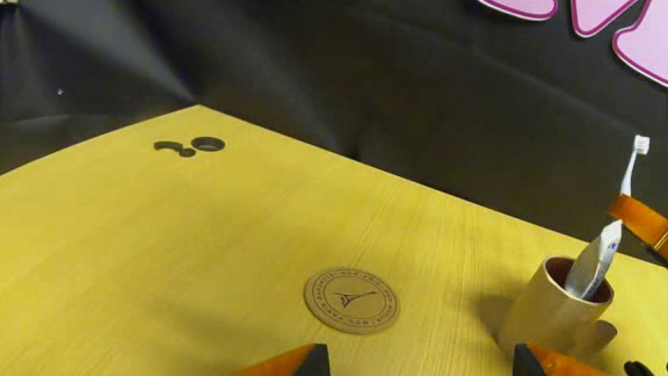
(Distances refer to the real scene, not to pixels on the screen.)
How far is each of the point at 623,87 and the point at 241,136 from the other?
592mm

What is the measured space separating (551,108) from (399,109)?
0.225 metres

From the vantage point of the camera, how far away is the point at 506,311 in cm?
34.2

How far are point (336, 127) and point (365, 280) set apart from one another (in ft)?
1.062

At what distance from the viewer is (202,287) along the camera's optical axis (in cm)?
30.2

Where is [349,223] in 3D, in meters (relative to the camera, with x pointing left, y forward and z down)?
(-0.018, 0.443, 0.048)

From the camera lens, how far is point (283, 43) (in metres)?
0.544

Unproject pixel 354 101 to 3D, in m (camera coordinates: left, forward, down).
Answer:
(-0.027, 0.560, -0.151)

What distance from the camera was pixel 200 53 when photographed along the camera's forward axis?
1.973 feet

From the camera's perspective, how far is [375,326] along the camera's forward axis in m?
0.300

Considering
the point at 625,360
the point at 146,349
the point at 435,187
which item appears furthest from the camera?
the point at 435,187

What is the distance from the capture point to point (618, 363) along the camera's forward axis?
265mm

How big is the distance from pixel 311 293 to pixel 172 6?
1.955 ft

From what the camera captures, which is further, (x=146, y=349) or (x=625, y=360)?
(x=625, y=360)

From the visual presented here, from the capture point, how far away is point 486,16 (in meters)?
0.412

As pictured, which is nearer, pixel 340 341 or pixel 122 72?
pixel 340 341

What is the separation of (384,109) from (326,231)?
0.245 meters

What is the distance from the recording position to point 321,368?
0.139m

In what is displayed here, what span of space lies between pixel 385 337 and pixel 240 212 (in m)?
0.222

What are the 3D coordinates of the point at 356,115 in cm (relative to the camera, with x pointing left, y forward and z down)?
(-3.2, 57.2, -12.9)

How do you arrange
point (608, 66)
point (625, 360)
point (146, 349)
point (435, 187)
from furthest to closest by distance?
1. point (435, 187)
2. point (608, 66)
3. point (625, 360)
4. point (146, 349)

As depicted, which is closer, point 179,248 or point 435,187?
point 179,248

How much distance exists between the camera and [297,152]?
23.52 inches
